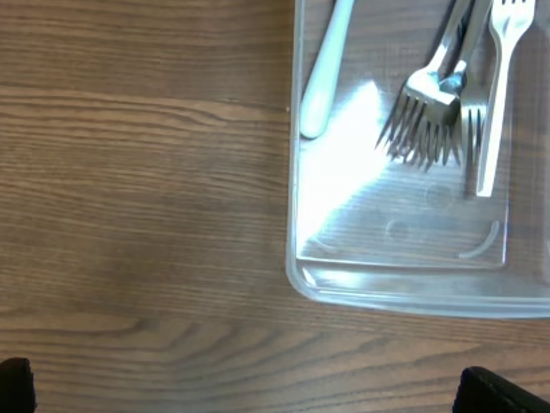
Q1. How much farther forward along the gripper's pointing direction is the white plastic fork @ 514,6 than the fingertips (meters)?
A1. 0.272 meters

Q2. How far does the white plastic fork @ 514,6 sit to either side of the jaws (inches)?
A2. Right by 7.4 inches

